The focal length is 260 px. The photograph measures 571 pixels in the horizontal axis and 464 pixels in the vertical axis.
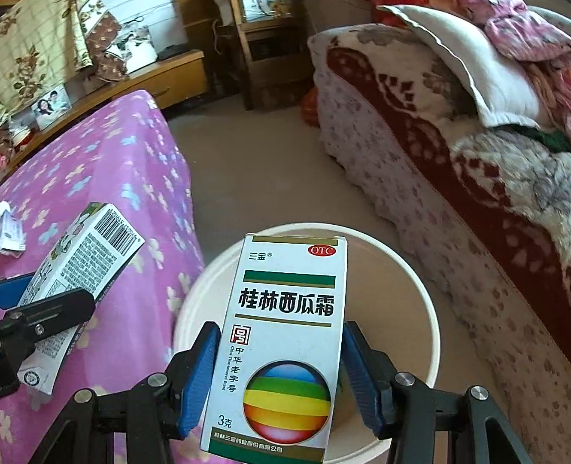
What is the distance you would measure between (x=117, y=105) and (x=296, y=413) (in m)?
0.802

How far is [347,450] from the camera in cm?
16.7

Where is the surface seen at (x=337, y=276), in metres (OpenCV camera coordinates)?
(0.022, 0.019, 0.111)

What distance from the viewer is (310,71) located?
125.0 centimetres

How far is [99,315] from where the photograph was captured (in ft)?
0.547

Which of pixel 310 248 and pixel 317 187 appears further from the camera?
pixel 317 187

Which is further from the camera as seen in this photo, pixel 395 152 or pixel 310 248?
pixel 395 152

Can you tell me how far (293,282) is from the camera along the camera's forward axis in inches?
4.40

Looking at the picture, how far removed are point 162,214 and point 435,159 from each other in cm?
47.0

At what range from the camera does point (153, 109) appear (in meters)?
0.608

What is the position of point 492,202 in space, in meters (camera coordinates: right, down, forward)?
(0.321, -0.056, 0.317)

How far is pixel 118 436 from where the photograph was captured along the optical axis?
106 millimetres

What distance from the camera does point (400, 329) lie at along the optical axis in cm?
26.8

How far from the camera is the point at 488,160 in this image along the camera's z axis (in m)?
0.329

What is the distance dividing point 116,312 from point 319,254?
16.4 centimetres

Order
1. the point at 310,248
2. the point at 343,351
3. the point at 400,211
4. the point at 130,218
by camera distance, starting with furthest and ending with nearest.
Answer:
1. the point at 400,211
2. the point at 130,218
3. the point at 310,248
4. the point at 343,351

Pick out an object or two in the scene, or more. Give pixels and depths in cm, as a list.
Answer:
- round cream bin [402,300]: 26.7 cm
- bed [59,197]: 30.2 cm
- medicine box [286,343]: 9.7 cm
- sofa [488,180]: 32.5 cm

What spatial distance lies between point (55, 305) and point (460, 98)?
2.087 ft
